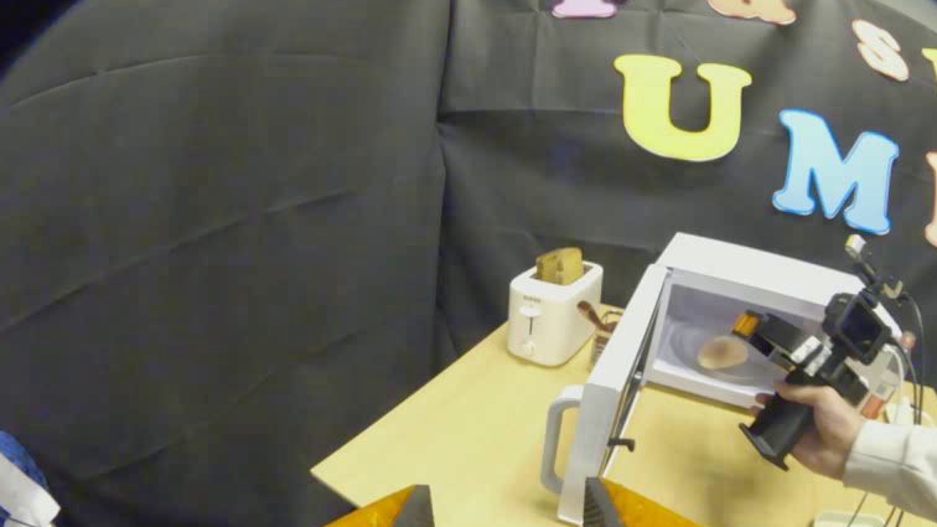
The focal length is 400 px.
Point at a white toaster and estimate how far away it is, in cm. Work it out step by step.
Position in the image: (553, 313)
Endpoints: (509, 311), (582, 315)
Size in the image = sqrt((582 - 509)**2 + (315 - 311)**2) = 73 px
Physical size ~ 14.5 cm
Depth = focal length * physical size / size in the image = 400 * 14.5 / 73 = 79.5 cm
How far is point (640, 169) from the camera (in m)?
0.93
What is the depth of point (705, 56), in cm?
70.5
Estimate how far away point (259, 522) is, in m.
0.78
